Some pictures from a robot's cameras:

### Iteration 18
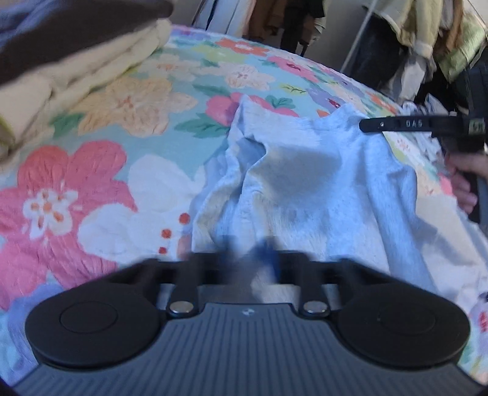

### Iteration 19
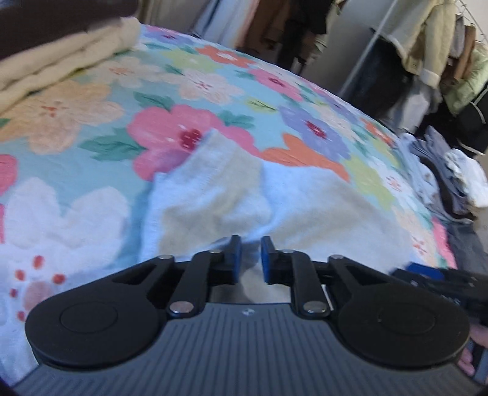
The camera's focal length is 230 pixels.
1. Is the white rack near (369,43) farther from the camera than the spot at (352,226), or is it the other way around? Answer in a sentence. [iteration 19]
For the white rack near (369,43) versus the spot at (352,226), the deeper object is the white rack near (369,43).
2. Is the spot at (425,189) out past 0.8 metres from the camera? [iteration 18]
No.
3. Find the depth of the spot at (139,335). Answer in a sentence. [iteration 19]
Measured from the camera, the spot at (139,335) is 0.046 metres away.
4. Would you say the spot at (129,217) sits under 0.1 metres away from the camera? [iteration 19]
No.
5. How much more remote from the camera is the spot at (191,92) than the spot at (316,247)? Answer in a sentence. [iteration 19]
Measured from the camera, the spot at (191,92) sits behind the spot at (316,247) by 0.164 metres.
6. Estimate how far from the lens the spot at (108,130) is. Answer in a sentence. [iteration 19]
Along the camera's viewing axis, the spot at (108,130) is 0.201 metres out.
